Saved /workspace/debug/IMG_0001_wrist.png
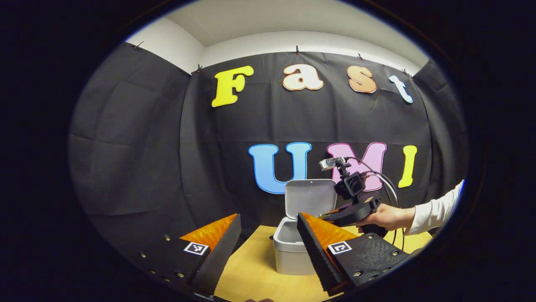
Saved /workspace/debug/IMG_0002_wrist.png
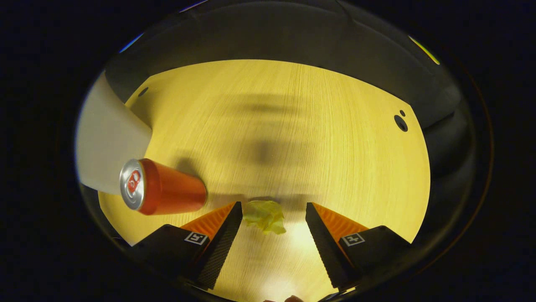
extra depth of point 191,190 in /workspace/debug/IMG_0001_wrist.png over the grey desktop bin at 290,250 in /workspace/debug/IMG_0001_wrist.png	395 mm.
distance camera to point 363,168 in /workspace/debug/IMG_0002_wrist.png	167 mm.
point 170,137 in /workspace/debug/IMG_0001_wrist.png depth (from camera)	638 mm.
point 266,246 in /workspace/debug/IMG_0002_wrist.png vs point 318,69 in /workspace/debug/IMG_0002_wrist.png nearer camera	Point 266,246 in /workspace/debug/IMG_0002_wrist.png.
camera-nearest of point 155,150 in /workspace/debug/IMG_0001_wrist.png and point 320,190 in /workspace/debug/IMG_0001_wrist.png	Point 320,190 in /workspace/debug/IMG_0001_wrist.png.
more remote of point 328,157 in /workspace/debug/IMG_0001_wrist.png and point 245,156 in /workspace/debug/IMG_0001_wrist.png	Point 245,156 in /workspace/debug/IMG_0001_wrist.png.
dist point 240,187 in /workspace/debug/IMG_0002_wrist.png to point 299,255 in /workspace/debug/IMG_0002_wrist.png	135 mm.
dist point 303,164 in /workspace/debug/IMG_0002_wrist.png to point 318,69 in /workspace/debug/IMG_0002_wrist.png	270 mm.
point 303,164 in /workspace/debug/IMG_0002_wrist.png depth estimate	169 mm.
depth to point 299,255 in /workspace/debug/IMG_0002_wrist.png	128 mm.
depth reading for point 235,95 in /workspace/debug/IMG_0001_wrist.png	749 mm.
